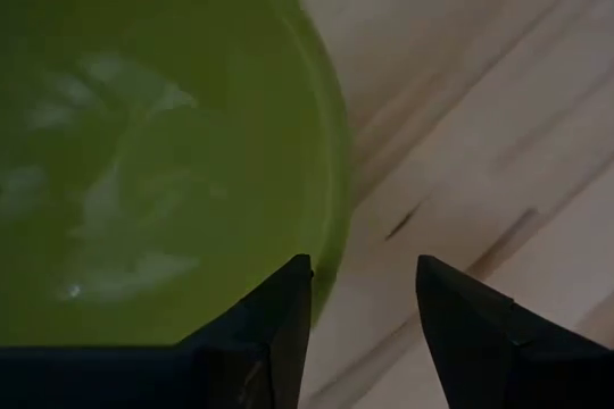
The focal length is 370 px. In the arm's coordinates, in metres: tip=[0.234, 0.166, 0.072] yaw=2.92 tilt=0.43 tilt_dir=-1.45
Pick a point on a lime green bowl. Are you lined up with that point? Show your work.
Lime green bowl: at (160, 125)
Where the gripper would land: (384, 253)
Error right in the image ~ -0.104 m
Error up in the image ~ 0.063 m
Image right, in the arm's axes = (cos(yaw), sin(yaw)) = (cos(2.92), sin(2.92)) = (-0.976, 0.220)
Image up, in the arm's axes = (-sin(yaw), cos(yaw)) = (-0.220, -0.976)
Move = error right * image right + error up * image up = -0.104 * (-0.976, 0.220) + 0.063 * (-0.220, -0.976) = (0.088, -0.084) m
Goal = tip + move = (0.234, 0.166) + (0.088, -0.084) = (0.322, 0.082) m
Length of the move = sqrt(0.088**2 + (-0.084)**2) = 0.122 m
Lined up (within 0.02 m)? 0.122 >= 0.02, so no
